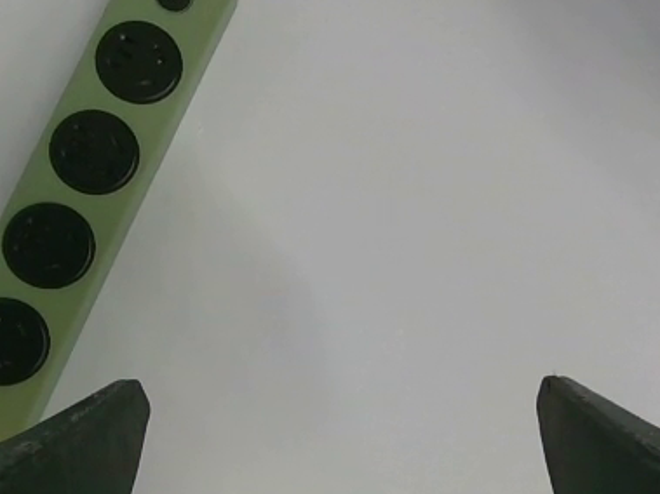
**Question:** In this image, is the spot at pixel 296,86 over 50 centimetres away from the camera? Yes or no?
**Answer:** no

**Question:** Tell me the distance from the viewpoint to the spot at pixel 9,174. [cm] Round it. Don't use digits.
**Answer:** thirty-two centimetres

**Question:** How far away does the spot at pixel 87,355 sit from the point where this was shot (cm)? Round it. Don't use digits.
**Answer:** thirty-two centimetres

